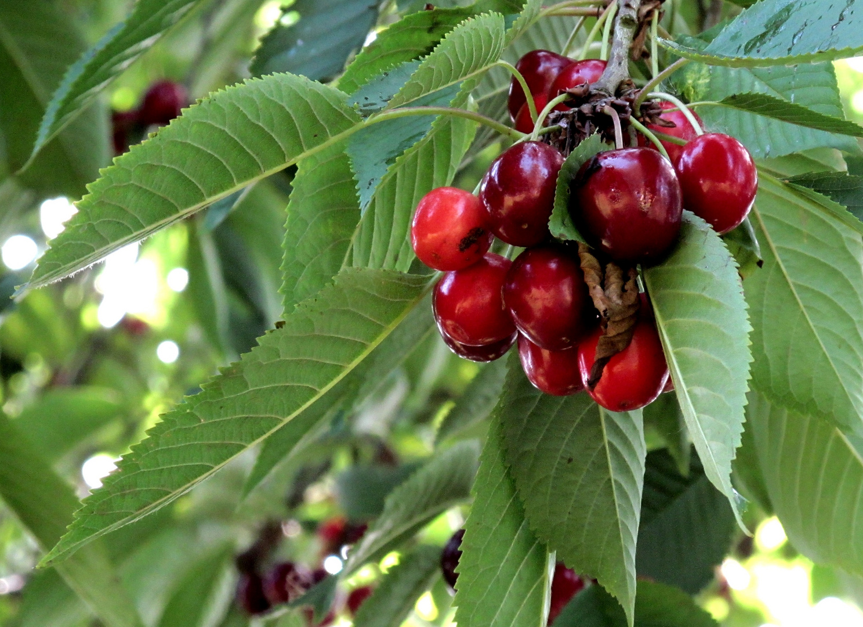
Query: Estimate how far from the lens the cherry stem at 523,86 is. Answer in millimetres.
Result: 290 millimetres
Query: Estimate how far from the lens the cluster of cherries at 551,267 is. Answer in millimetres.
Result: 258 millimetres
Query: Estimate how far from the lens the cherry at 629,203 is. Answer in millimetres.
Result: 242 millimetres
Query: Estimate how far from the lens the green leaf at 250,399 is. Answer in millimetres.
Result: 272 millimetres
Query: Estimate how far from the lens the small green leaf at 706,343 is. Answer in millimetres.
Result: 239 millimetres
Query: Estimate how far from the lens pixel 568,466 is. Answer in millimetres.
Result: 294 millimetres
